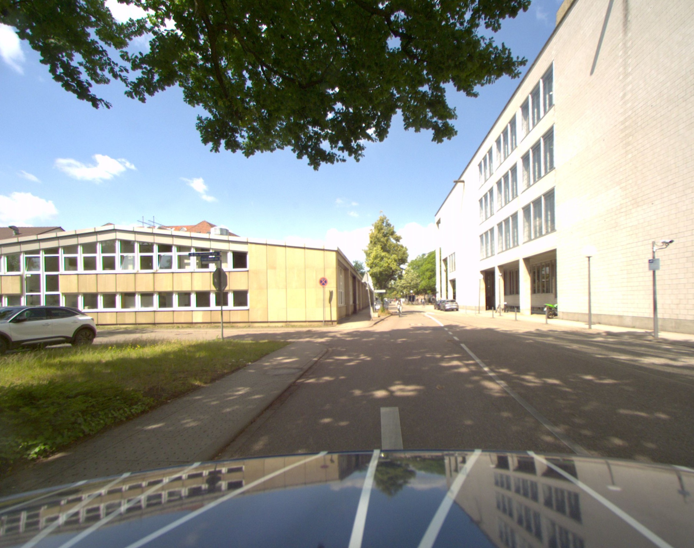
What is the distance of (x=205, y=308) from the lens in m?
20.7

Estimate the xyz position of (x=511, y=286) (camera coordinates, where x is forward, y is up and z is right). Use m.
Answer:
(33.47, -1.48, 19.59)

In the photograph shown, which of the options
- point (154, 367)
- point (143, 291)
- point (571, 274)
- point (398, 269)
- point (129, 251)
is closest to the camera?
point (154, 367)

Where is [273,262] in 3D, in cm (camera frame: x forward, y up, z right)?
(1987, 65, -453)

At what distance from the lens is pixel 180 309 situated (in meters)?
20.6

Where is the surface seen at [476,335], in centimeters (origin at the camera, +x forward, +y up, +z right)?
(1260, -273, 582)

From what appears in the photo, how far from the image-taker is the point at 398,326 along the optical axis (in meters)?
18.5

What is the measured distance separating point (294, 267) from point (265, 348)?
937 centimetres

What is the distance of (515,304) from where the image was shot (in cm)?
3022

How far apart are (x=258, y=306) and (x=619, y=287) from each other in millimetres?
20063

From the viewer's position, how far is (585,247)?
16.0 m

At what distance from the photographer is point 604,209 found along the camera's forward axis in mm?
14664

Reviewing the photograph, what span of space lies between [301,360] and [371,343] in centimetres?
375

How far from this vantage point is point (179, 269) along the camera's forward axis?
2122 cm

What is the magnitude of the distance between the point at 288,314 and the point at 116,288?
36.8 ft

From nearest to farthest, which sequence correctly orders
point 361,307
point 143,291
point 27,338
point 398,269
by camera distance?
point 27,338
point 143,291
point 398,269
point 361,307

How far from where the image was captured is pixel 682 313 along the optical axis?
33.5 feet

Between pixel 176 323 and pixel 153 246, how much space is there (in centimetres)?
745

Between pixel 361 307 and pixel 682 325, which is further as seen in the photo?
pixel 361 307

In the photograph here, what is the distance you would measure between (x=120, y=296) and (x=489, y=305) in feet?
125

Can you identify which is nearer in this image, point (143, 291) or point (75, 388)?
point (75, 388)

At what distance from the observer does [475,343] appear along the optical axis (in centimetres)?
1022

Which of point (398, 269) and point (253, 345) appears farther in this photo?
point (398, 269)
